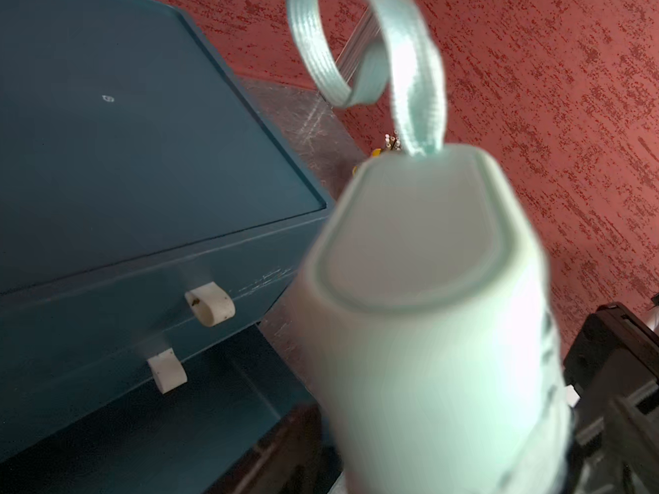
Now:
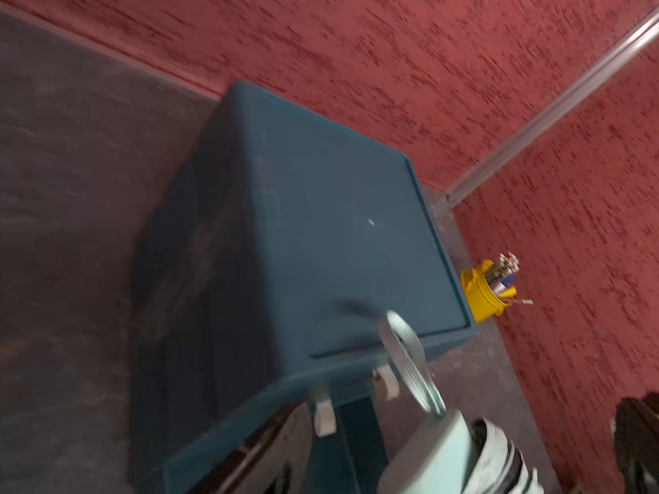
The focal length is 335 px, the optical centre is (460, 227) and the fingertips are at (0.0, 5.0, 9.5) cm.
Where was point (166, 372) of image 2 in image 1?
out of view
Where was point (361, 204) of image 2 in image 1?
[94, 74]
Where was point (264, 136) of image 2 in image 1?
out of view
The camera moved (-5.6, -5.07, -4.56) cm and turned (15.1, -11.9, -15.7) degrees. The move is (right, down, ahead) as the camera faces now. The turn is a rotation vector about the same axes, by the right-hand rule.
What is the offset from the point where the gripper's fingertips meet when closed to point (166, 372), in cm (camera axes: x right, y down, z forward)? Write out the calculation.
Match in image 1: out of view, so can't triangulate
Depth by eye: about 23.6 cm
Right of the camera: about -20.7 cm
Down from the camera: about 9.6 cm
Offset = (right, down, depth) - fingertips = (-20.7, 9.6, 23.6) - (0.0, 5.0, 9.5) = (-20.7, 4.6, 14.1) cm
Between the fingers? no
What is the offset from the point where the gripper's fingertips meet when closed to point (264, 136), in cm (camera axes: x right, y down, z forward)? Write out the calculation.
Match in image 1: out of view, so can't triangulate
Depth by eye: about 22.8 cm
Right of the camera: about -13.4 cm
Down from the camera: about -5.8 cm
Offset = (right, down, depth) - fingertips = (-13.4, -5.8, 22.8) - (0.0, 5.0, 9.5) = (-13.4, -10.8, 13.3) cm
Between the fingers? no
